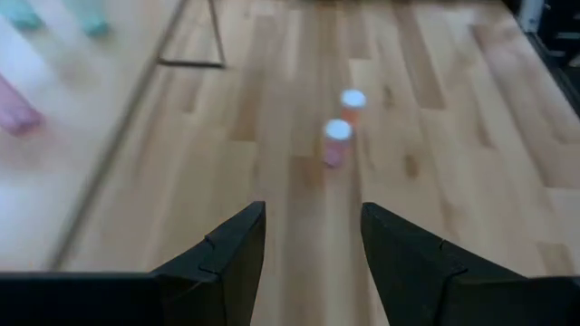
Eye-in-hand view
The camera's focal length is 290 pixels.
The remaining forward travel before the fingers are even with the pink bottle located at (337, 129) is 21.0 centimeters.
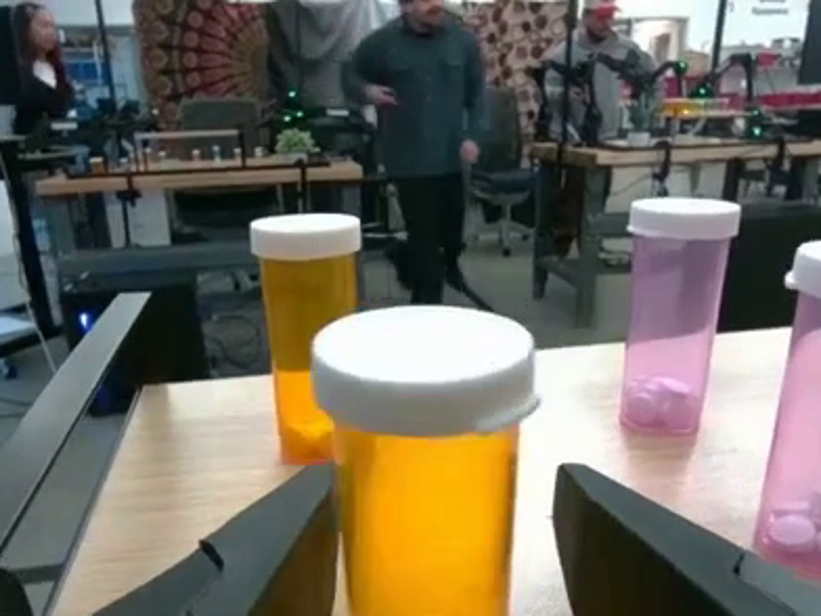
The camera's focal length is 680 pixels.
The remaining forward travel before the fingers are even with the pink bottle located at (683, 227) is 7.4 centimeters.
